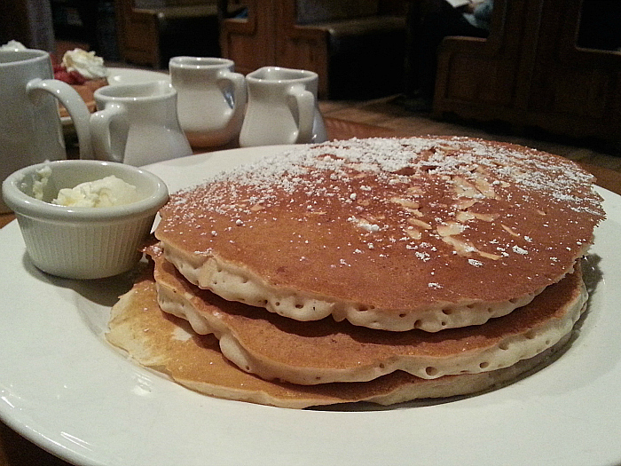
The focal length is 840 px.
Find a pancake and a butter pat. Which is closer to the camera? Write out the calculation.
Pancake: at (237, 383), depth ≈ 27.7 cm
Butter pat: at (98, 193), depth ≈ 34.3 cm
Depths: 27.7 < 34.3
Answer: pancake
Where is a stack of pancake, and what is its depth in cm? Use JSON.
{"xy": [366, 272], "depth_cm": 28.9}
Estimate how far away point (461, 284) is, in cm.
28.4
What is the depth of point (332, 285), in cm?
28.2
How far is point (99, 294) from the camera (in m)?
0.338
